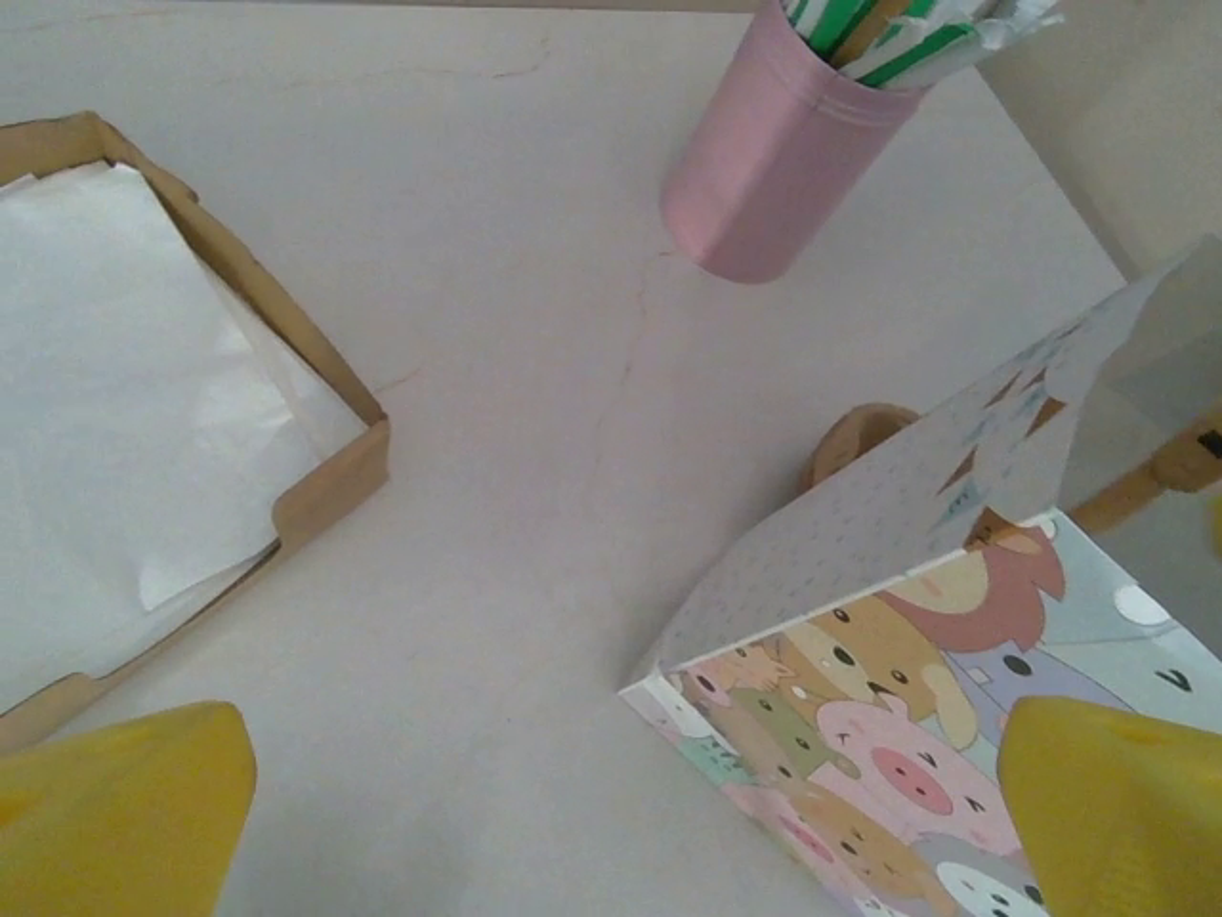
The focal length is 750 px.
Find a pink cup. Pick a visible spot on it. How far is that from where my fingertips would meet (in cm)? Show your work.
Where the fingertips would meet: at (624, 737), depth ≈ 9.4 cm
Pink cup: at (791, 132), depth ≈ 40.1 cm
Forward = object depth − fingertip depth = 40.1 − 9.4 = 30.7 cm
Right of the fingertips ≈ 9.5 cm
Down from the fingertips ≈ -20.9 cm
Distance = √(forward² + right² + down²) = √(30.7² + 9.5² + (-20.9)²) = 38.3 cm
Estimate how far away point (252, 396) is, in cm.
34.2
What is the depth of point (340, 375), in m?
0.337
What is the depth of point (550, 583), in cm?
37.5
